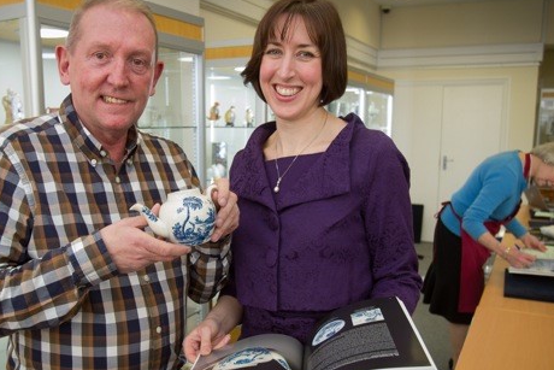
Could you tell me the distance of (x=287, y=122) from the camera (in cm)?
133

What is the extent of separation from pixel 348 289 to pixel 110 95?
720mm

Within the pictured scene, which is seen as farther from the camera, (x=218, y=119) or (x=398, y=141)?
(x=398, y=141)

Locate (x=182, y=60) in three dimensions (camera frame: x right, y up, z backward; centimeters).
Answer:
(-49, 64, -266)

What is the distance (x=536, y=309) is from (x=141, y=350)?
5.81 feet

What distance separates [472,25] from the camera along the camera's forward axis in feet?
24.5

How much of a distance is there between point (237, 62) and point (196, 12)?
42 cm

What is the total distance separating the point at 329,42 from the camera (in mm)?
1247

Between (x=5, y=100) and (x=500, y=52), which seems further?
(x=500, y=52)

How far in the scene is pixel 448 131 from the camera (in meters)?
7.80

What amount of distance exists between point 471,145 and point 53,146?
24.1 feet

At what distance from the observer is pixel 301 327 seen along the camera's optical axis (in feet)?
3.96

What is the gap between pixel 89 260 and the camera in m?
0.96

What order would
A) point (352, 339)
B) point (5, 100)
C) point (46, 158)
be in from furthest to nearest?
point (5, 100) → point (46, 158) → point (352, 339)

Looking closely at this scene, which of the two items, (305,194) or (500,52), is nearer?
(305,194)

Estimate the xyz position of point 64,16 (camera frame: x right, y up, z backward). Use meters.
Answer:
(-0.75, 0.59, -1.80)

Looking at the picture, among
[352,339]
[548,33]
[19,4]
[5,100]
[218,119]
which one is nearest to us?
[352,339]

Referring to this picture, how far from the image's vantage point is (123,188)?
1.23m

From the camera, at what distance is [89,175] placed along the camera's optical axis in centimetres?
117

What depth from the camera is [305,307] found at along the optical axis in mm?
1196

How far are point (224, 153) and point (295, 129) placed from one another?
239 centimetres

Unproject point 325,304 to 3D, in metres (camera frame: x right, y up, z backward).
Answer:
(0.11, -0.28, -1.19)

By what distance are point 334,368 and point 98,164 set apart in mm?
716
